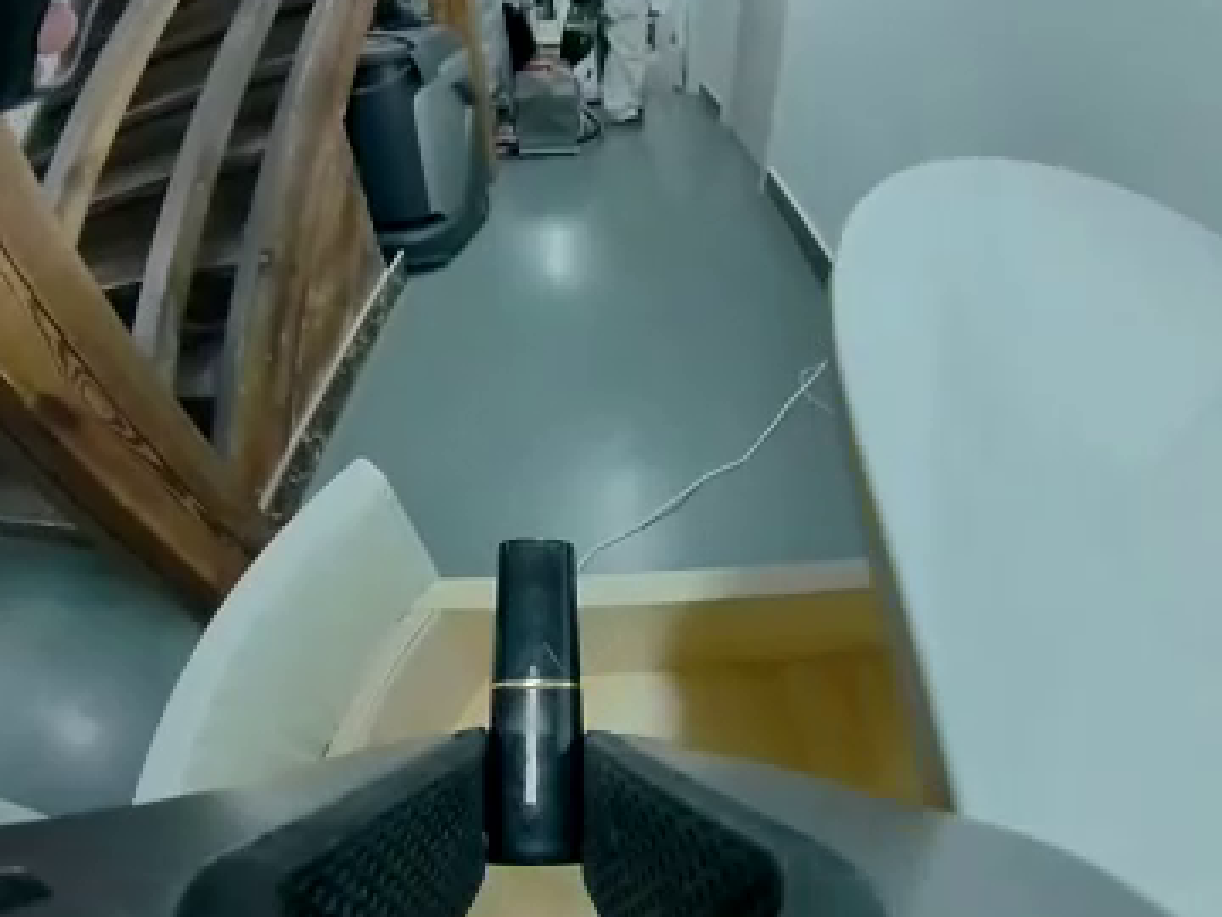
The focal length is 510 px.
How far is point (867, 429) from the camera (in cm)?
8.3
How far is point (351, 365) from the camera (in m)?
1.27
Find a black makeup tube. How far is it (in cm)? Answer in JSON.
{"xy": [538, 680], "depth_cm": 11.5}
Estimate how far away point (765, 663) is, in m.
0.27
